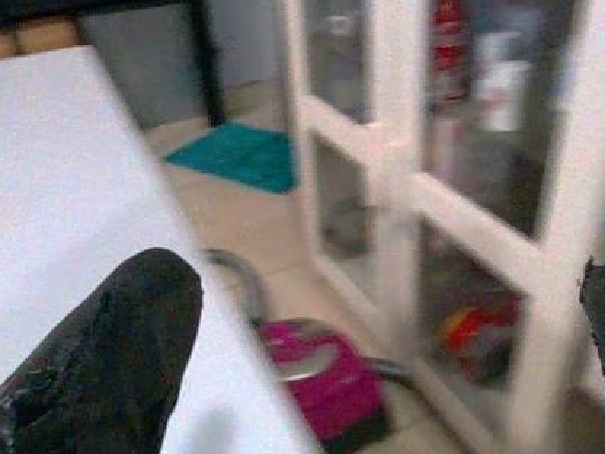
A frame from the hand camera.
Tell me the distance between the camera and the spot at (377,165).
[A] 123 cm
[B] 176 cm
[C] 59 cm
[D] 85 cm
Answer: [D]
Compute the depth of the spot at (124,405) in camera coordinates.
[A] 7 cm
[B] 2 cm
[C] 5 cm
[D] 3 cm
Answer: [A]
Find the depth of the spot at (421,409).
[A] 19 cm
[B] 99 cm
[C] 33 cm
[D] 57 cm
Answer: [B]
